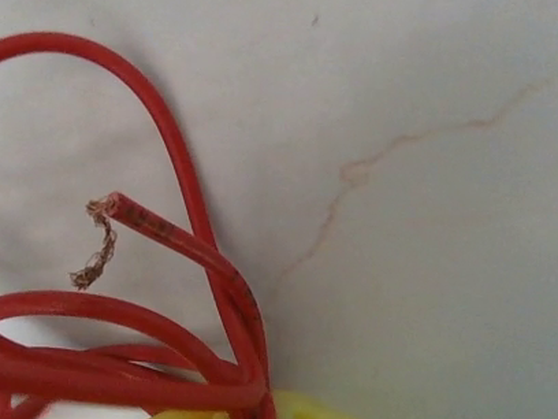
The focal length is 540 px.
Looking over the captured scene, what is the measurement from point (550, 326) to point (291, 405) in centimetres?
4.1

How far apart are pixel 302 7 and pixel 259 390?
0.193 ft

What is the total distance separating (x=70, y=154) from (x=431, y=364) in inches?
2.88

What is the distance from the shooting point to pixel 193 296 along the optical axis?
96 millimetres

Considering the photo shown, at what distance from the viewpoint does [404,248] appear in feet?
0.280

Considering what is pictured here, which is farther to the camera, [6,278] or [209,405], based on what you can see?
[6,278]

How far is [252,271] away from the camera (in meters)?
0.092

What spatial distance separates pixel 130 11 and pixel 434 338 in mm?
73

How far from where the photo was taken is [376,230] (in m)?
0.086

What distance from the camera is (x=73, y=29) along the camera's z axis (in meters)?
0.093

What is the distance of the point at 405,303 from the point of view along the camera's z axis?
0.087 metres

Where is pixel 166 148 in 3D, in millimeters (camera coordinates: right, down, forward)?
(-20, -10, 92)

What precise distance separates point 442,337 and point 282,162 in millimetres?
38

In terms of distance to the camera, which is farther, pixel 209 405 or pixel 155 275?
pixel 155 275

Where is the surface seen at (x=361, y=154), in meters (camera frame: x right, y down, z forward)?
(0.013, -0.009, 0.084)

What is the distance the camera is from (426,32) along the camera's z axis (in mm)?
79

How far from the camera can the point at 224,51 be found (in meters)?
0.087

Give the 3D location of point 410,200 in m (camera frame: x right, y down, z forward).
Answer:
(0.020, -0.001, 0.084)

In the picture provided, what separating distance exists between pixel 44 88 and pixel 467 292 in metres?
0.081

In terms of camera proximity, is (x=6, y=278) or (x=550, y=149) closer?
(x=550, y=149)

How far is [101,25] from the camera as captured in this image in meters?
0.091
